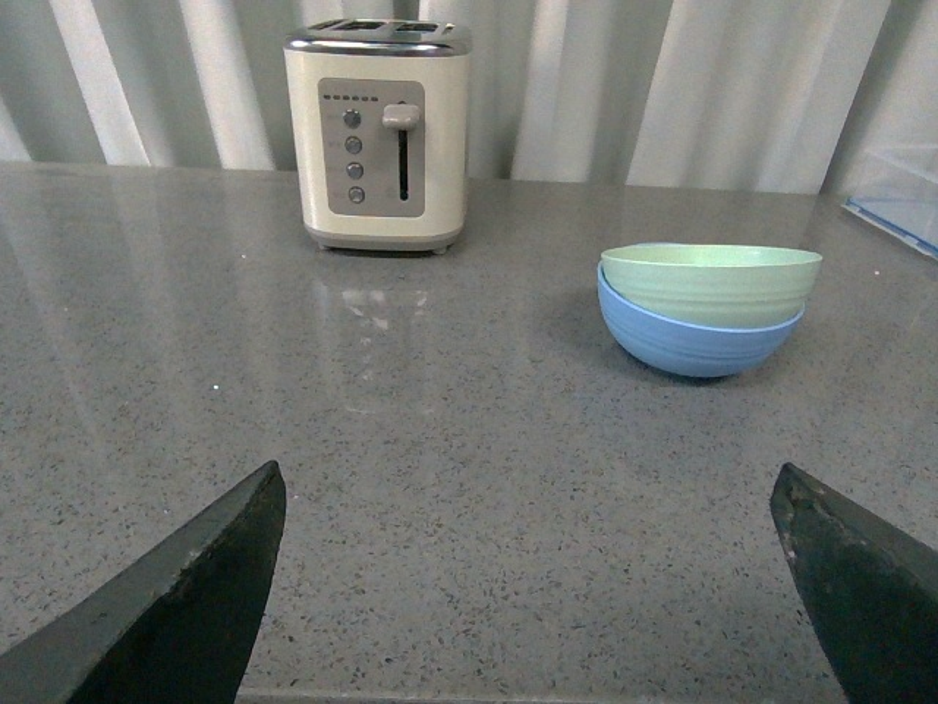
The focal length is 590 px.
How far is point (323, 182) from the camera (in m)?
0.499
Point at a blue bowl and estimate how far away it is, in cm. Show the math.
Position in the image: (671, 345)
Edges: (602, 311), (777, 348)
Size in pixels = √((777 − 602)² + (348 − 311)²) = 179 px
Physical size ≈ 11.2 cm
Depth = focal length × physical size / size in pixels = 590 × 11.2 / 179 = 36.9 cm
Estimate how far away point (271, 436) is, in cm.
33.2
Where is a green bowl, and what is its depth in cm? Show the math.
Position in the image: (705, 285)
Edges: (609, 283), (810, 288)
Size in pixels = √((810 − 609)² + (288 − 283)²) = 201 px
Physical size ≈ 12.0 cm
Depth = focal length × physical size / size in pixels = 590 × 12.0 / 201 = 35.2 cm
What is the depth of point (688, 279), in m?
0.345
